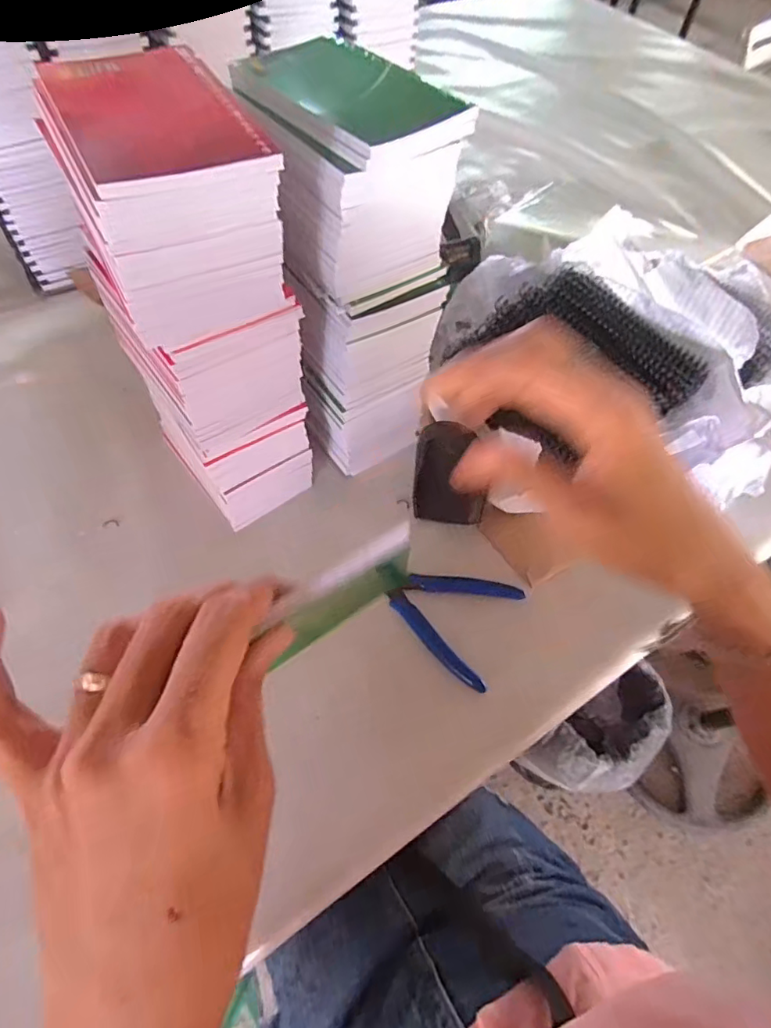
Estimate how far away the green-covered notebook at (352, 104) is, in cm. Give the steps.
Edge pixels: (230, 68), (476, 118)
Actual size ≈ 14.3 cm
Size in pixels = √((476 - 230)² + (118 - 68)²) = 251 px
Focal length ≈ 520 px
Distance = focal length · actual size / size in pixels = 520 · 14.3 / 251 = 29.6 cm
